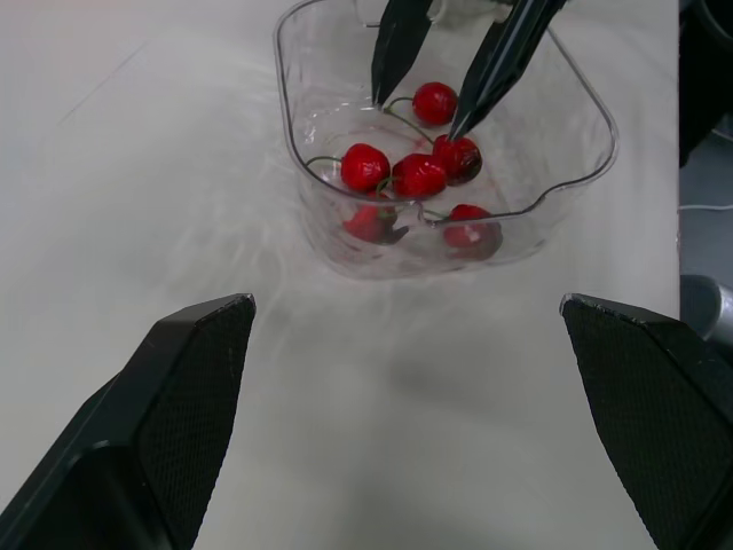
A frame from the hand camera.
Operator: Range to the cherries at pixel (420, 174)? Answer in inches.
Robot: Depth: 10.5 in.
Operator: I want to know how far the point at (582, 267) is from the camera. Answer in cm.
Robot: That's 25.9 cm.
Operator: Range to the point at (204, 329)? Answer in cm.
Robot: Maybe 7.5 cm.
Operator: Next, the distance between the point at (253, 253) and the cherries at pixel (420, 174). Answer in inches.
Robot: Looks like 4.2 in.
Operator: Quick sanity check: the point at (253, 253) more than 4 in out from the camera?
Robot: yes
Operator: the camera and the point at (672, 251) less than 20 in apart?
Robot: yes
